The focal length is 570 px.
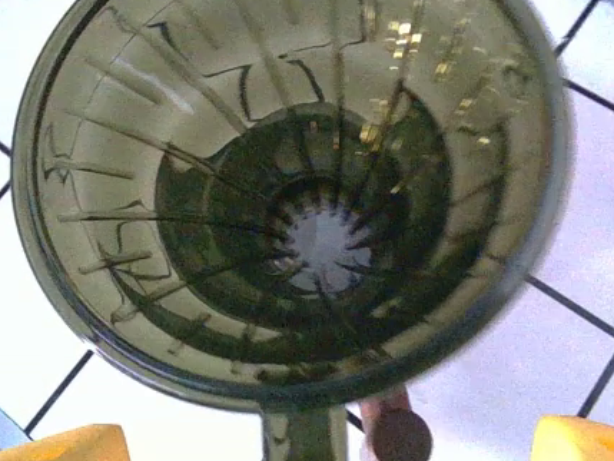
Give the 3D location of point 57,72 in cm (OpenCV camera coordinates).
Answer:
(-5.1, -3.2, 11.6)

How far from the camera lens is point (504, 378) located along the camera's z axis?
0.817 ft

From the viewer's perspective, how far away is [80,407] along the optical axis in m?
0.267

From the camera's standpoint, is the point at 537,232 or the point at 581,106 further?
the point at 581,106

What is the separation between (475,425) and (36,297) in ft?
0.726

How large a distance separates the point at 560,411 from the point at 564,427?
183 mm

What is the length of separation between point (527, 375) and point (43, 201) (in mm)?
215

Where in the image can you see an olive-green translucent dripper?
(288, 151)

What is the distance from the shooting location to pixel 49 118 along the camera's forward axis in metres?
0.114

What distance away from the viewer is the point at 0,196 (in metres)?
0.306

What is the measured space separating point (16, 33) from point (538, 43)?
328 millimetres

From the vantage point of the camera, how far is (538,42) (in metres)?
0.106

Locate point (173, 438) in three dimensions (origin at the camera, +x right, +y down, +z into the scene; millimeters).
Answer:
(-61, 95, 258)

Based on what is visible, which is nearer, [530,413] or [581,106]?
[530,413]

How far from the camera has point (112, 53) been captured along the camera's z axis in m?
0.128

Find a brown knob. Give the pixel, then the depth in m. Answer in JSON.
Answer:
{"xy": [400, 440], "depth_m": 0.160}

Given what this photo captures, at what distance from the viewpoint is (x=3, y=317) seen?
11.23 inches

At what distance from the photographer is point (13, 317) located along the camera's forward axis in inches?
11.21

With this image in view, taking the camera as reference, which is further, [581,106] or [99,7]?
[581,106]
